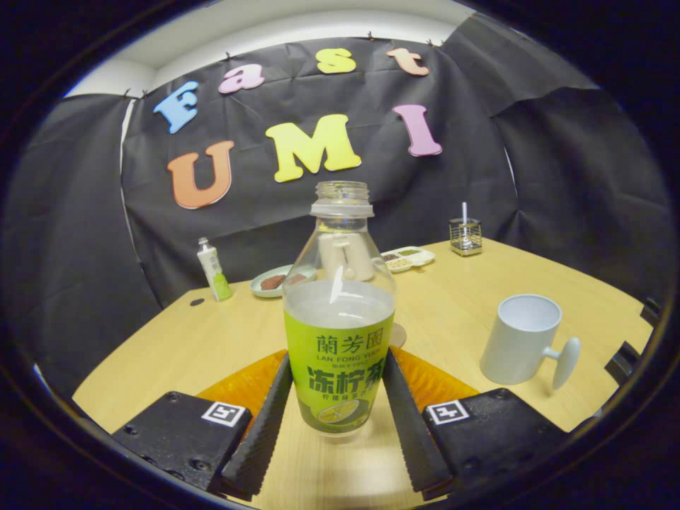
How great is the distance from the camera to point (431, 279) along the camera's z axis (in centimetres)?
51.1

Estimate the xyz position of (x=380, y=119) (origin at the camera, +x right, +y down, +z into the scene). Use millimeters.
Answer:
(169, -649, 777)

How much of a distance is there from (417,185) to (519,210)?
0.566 metres

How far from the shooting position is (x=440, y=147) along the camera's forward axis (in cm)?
79.7

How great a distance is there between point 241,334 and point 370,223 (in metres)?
0.638

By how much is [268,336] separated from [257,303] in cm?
19.6

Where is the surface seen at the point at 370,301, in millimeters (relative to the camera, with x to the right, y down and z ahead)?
(15, 25, 105)

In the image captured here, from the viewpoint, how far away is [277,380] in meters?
0.100

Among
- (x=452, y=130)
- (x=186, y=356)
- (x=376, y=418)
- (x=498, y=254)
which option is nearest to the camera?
(x=376, y=418)

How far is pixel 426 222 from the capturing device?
0.863 metres

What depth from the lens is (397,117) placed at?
2.520 ft

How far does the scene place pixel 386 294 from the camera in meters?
0.111

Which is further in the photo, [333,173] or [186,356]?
[333,173]

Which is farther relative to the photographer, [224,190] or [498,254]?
[224,190]

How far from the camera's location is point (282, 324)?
42.2 centimetres

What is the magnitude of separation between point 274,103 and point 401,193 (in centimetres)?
70.7

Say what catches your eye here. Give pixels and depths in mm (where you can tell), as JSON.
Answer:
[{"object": "plate", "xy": [258, 290], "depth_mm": 624}, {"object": "wire holder", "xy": [465, 236]}, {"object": "small white-and-green tube", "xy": [213, 269], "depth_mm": 581}, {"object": "orange coaster", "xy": [241, 386], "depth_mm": 89}, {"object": "divided tray", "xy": [408, 257], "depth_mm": 645}, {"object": "cup", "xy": [521, 339], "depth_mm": 142}]

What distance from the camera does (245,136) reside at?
75.7 centimetres
